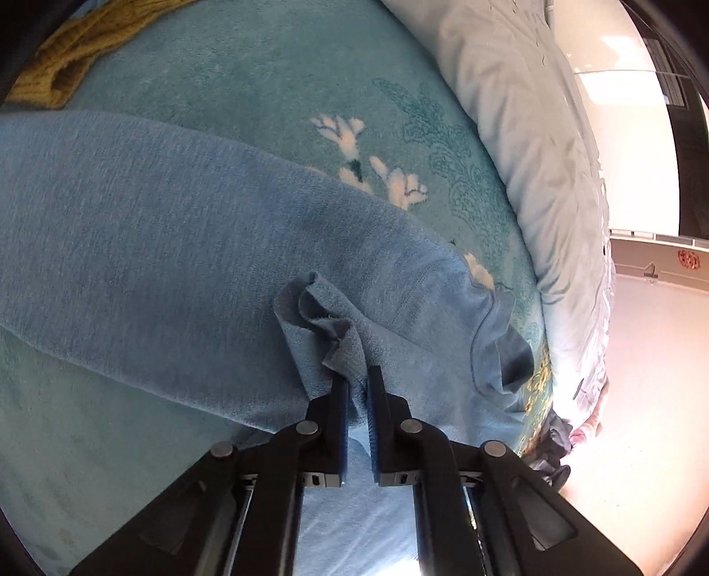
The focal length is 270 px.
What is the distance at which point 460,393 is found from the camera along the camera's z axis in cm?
20.1

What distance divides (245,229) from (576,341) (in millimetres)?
447

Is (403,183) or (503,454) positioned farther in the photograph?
(403,183)

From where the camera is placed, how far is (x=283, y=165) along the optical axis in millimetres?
111

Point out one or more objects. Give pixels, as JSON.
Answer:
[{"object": "mustard knit garment", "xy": [66, 57]}]

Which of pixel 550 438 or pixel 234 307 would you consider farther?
pixel 550 438

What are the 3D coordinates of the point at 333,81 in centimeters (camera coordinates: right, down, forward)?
(-1.1, -13.5, 12.4)

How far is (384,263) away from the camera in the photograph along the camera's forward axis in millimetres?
143

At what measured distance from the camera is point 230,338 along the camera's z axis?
11.2 centimetres

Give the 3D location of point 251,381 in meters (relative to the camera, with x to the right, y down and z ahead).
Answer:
(-0.046, 0.036, 0.114)

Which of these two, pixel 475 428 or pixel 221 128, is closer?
pixel 221 128

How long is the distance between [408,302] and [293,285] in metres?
0.074

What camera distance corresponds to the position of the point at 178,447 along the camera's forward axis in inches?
3.92

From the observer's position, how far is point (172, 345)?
0.097 m

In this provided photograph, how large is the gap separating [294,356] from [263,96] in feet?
0.442

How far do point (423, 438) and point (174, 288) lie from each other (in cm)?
10.9

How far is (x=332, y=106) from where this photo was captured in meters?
0.126

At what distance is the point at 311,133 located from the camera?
0.122 metres
